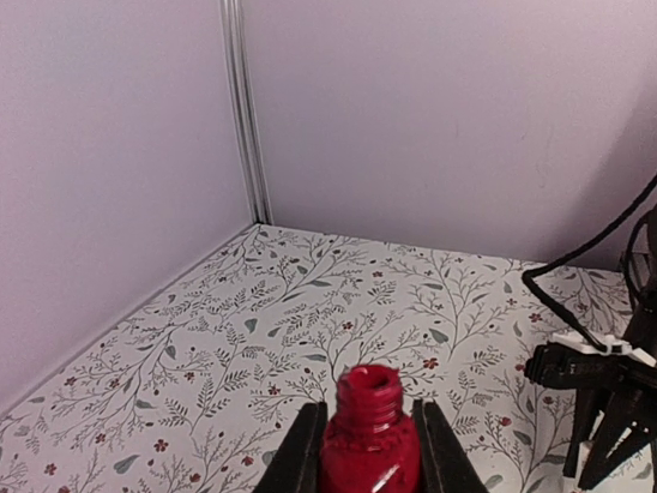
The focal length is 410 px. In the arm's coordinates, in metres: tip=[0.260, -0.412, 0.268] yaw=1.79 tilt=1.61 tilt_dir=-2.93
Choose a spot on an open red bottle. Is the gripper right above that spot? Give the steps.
Open red bottle: pixel (369, 445)
Spot straight below the gripper: below the image
Error right in the image: about 0.001 m
Error up in the image: about -0.022 m (as if seen from straight overhead; perspective puts the point's pixel above the landing spot)
Image right, in the arm's axes = (cos(yaw), sin(yaw)) = (cos(1.79), sin(1.79)) = (-0.217, 0.976)
Image up, in the arm's axes = (-sin(yaw), cos(yaw)) = (-0.976, -0.217)
Move = error right * image right + error up * image up = 0.001 * (-0.217, 0.976) + (-0.022) * (-0.976, -0.217) = (0.021, 0.006) m
Target = tip + move = (0.260, -0.412) + (0.021, 0.006) = (0.281, -0.406) m
Length of the move = sqrt(0.021^2 + 0.006^2) = 0.022 m
Lined up (within 0.02 m)? 0.022 >= 0.02, so no
